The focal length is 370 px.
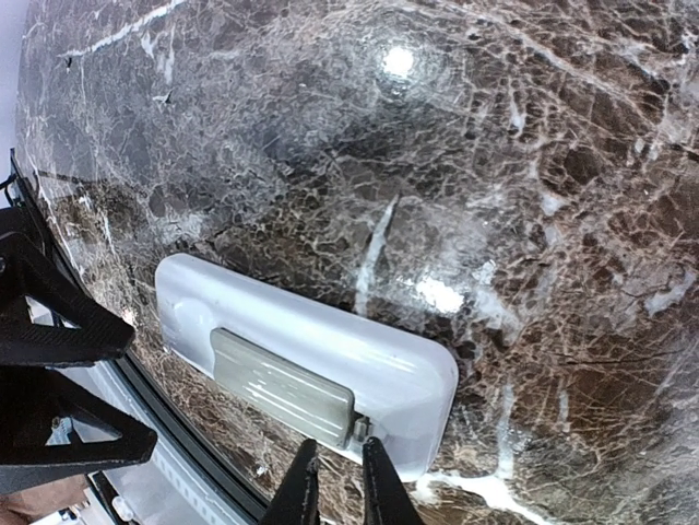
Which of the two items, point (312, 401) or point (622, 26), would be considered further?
point (312, 401)

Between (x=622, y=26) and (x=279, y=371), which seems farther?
(x=279, y=371)

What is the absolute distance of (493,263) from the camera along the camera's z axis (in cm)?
8.9

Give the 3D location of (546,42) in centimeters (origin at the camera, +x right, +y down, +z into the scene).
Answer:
(4.8, -5.1, 6.7)

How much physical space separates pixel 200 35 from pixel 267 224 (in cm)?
8.6

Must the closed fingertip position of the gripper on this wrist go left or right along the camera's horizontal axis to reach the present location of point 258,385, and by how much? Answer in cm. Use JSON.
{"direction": "left", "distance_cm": 2.7}

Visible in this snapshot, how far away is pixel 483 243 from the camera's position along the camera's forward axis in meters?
0.089

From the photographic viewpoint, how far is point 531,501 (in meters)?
0.095

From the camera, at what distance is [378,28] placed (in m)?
0.089

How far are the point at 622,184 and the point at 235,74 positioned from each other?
0.126 m

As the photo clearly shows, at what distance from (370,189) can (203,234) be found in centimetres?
8.3

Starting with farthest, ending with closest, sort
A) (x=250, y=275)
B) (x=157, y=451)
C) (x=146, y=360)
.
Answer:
1. (x=157, y=451)
2. (x=146, y=360)
3. (x=250, y=275)

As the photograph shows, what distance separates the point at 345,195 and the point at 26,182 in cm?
50.7

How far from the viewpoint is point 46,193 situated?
0.307 m

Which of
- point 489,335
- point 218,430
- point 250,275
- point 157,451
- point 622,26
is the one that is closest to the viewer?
point 622,26

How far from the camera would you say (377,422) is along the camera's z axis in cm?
9.9

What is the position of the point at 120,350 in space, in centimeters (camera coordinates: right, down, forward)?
(-6.7, 2.7, 10.0)

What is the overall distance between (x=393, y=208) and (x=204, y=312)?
0.247 feet

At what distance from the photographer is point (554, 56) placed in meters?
0.067

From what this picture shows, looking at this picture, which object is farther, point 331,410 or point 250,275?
point 250,275

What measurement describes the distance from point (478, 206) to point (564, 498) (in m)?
0.097

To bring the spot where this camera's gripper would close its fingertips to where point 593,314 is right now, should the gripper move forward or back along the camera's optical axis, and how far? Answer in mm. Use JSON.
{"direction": "back", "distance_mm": 17}

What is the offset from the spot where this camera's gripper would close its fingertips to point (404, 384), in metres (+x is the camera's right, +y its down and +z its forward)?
(0.017, -0.021, -0.001)

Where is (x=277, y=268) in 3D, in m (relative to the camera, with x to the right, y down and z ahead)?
(-0.022, 0.002, 0.131)

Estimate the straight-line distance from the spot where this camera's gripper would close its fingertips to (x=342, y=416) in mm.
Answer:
11

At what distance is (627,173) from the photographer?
0.065 meters

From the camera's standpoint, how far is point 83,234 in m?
0.249
